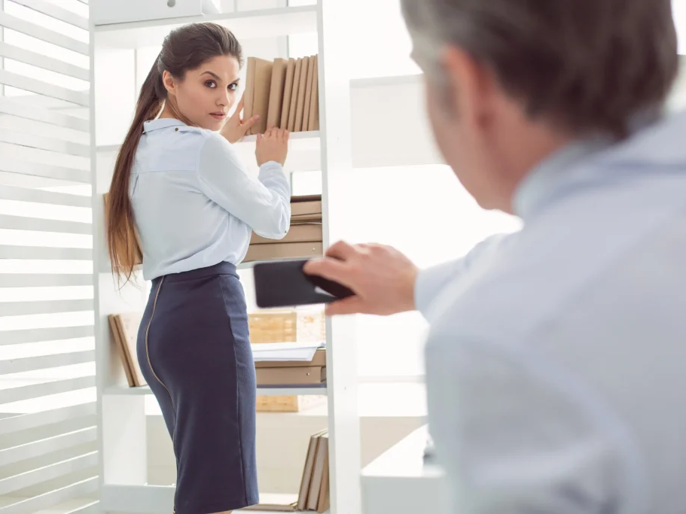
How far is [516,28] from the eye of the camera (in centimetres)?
37

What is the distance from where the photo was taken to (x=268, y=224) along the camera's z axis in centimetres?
205

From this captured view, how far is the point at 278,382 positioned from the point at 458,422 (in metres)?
1.96

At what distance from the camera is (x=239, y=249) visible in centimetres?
210

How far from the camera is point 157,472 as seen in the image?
296 cm

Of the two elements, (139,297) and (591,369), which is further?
(139,297)

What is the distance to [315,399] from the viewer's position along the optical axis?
3.09 meters

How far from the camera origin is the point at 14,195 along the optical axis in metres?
2.46

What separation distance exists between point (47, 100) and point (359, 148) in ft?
4.60

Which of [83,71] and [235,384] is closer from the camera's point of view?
[235,384]

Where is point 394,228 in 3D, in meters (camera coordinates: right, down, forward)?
(0.20, -0.11, 2.99)

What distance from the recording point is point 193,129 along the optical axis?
2058 mm

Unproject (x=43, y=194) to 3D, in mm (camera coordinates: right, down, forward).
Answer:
(-1008, -210, 2592)

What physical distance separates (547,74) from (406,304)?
0.41 m

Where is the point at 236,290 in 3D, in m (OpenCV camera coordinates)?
(-0.28, 0.09, 2.04)

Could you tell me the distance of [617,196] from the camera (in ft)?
1.18

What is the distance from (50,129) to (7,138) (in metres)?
1.03

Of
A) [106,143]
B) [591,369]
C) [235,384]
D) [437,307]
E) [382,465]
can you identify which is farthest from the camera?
[106,143]

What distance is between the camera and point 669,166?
37cm

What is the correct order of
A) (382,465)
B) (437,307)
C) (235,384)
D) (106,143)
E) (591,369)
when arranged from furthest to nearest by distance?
(106,143)
(235,384)
(382,465)
(437,307)
(591,369)

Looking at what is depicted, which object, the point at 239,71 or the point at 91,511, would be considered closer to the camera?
the point at 239,71

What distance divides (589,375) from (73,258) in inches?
103

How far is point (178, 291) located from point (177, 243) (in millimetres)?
129
